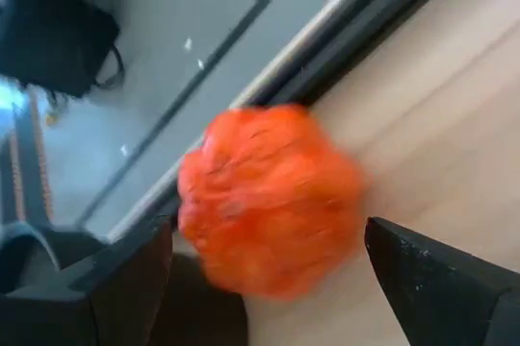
| fingertip-to-orange pumpkin distance | 0.015 meters |
